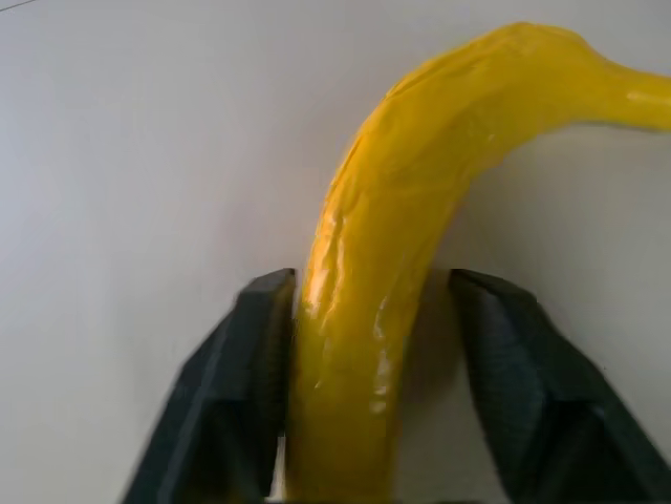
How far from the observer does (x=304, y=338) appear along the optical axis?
0.246 ft

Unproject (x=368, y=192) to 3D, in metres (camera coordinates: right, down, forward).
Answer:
(0.006, -0.011, 0.077)

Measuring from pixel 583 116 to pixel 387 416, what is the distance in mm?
87

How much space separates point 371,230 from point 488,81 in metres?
0.042

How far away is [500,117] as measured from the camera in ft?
0.289

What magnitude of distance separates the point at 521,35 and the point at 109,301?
0.123m

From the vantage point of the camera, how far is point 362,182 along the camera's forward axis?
0.078 meters

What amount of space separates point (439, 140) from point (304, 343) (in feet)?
0.152

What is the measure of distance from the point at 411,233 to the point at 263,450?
0.045 m

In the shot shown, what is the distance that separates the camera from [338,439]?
0.233 feet

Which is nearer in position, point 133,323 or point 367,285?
point 367,285

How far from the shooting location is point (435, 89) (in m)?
0.084

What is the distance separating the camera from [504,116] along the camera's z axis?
0.089 meters

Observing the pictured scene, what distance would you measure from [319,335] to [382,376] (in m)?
0.013

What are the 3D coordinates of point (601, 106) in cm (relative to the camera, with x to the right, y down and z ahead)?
(6.5, -3.6, 10.1)

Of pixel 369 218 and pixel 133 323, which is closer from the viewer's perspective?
pixel 369 218

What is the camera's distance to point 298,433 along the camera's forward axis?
0.238 feet

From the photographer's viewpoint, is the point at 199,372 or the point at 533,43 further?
the point at 533,43

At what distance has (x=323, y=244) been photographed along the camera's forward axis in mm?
77

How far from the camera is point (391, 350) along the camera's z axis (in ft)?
0.241

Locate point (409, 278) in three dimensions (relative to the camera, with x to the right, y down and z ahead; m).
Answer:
(0.013, 0.005, 0.076)
